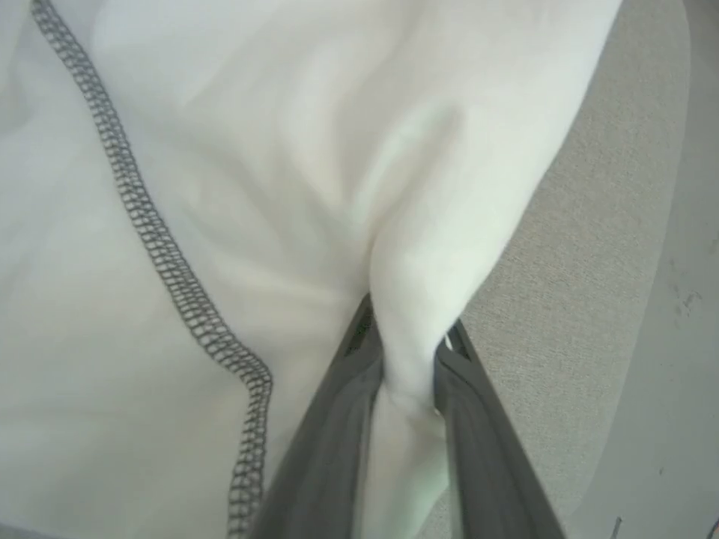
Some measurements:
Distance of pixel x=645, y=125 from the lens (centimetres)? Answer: Roughly 23.7 centimeters.
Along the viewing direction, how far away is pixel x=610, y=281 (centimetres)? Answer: Roughly 22.2 centimeters.
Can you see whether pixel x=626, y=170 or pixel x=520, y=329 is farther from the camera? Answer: Pixel x=626, y=170.
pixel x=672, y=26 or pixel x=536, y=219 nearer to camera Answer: Pixel x=536, y=219.
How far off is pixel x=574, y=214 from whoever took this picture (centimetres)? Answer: Roughly 20.9 centimeters.
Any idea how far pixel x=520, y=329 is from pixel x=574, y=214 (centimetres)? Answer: Roughly 7.8 centimeters.
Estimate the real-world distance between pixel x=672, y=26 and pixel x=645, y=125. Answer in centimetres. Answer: Roughly 10.1 centimeters.
